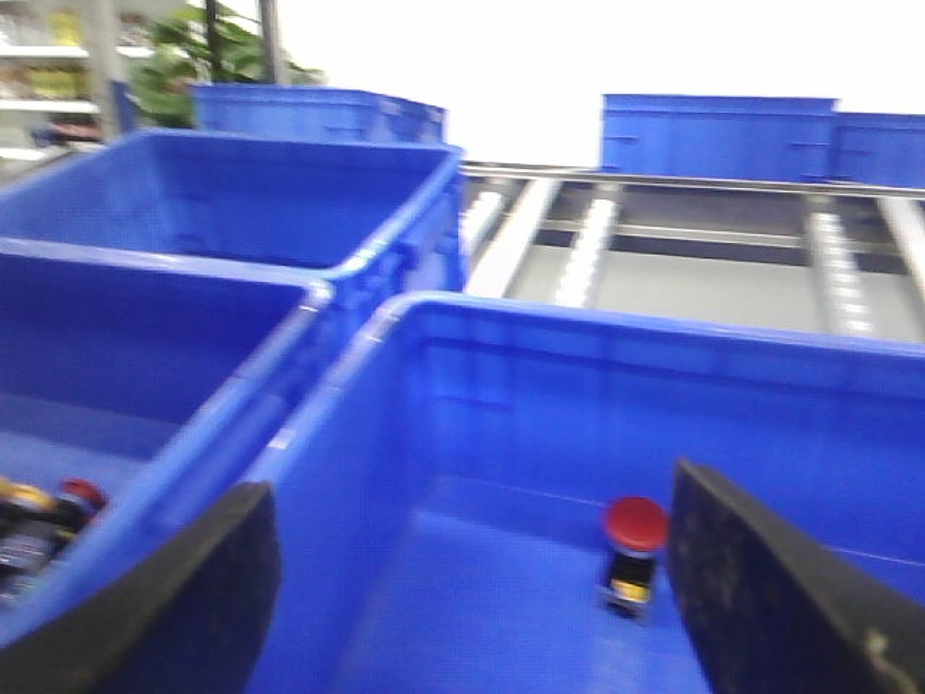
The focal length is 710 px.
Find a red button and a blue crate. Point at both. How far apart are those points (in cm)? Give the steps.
Red button: pixel (633, 519), depth ≈ 42.3 cm
Blue crate: pixel (756, 138), depth ≈ 137.9 cm
Difference in the image plane ≈ 67.3 cm
Depth difference = 137.9 - 42.3 = 95.6 cm
Straight-line distance = √(difference in the image plane² + depth difference²) = √(67.3² + 95.6²) = 116.9 cm
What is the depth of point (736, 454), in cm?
46.9
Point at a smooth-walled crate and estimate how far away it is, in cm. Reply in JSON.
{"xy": [325, 114], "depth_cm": 155.4}
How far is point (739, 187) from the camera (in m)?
1.060
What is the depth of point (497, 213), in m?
1.097
